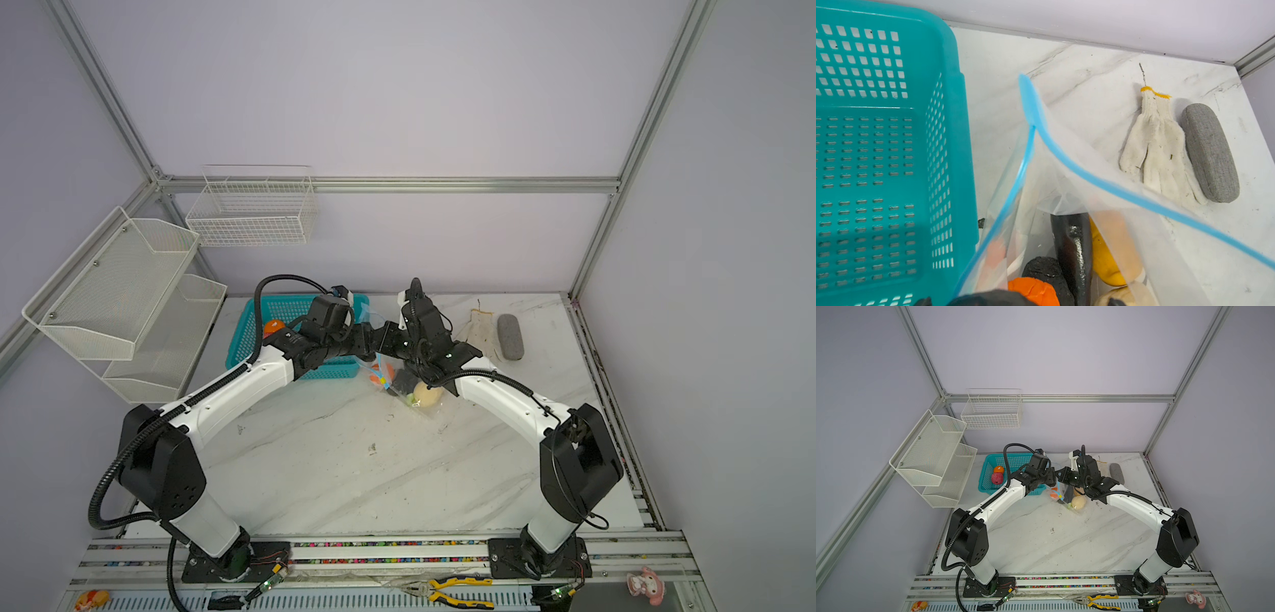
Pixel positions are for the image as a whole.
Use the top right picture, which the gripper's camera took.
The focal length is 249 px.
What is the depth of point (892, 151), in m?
0.284
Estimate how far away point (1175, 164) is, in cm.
40.2
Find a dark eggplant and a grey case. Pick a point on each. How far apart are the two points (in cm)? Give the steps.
Dark eggplant: at (1074, 255), depth: about 26.4 cm
Grey case: at (1209, 152), depth: about 39.5 cm
Offset in the image plane: about 26.9 cm
Depth offset = 39.5 - 26.4 = 13.1 cm
Distance = sqrt(offset in the image plane^2 + depth offset^2) = sqrt(26.9^2 + 13.1^2) = 29.9 cm
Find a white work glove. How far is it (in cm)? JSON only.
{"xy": [1156, 148], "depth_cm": 38.8}
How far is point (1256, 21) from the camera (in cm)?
47.6
